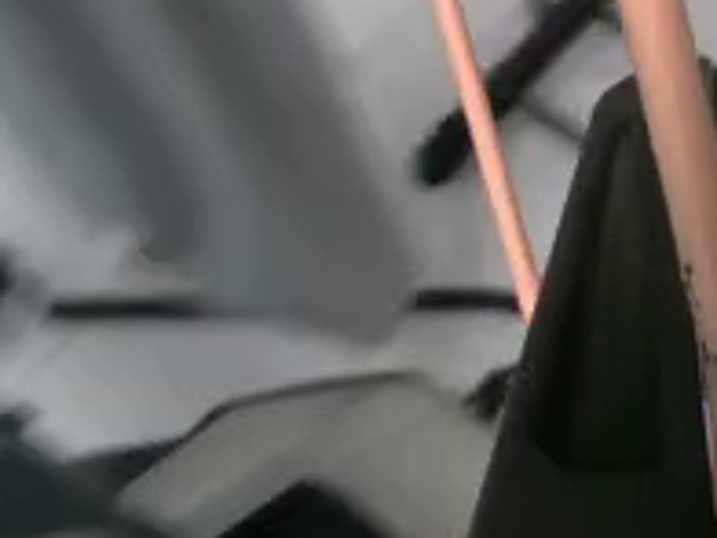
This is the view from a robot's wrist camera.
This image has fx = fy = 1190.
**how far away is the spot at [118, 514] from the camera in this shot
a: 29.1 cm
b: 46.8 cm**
b: 46.8 cm

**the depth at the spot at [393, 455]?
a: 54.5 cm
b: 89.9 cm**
b: 89.9 cm

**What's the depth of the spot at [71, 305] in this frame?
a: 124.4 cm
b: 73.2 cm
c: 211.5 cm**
a: 124.4 cm

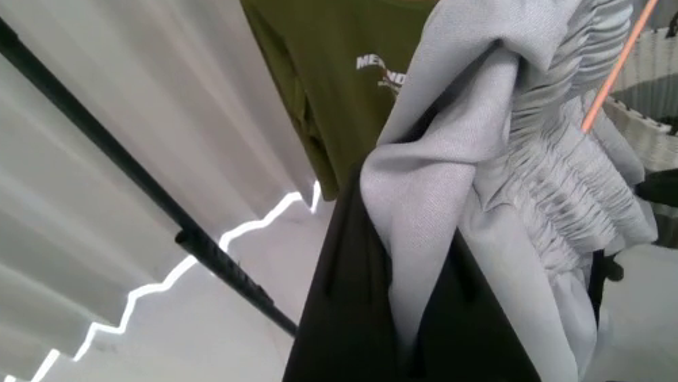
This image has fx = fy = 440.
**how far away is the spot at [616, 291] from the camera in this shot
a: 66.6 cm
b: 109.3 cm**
b: 109.3 cm

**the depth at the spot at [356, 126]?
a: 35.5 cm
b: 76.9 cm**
b: 76.9 cm

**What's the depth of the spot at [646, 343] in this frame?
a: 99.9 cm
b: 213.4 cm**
a: 99.9 cm

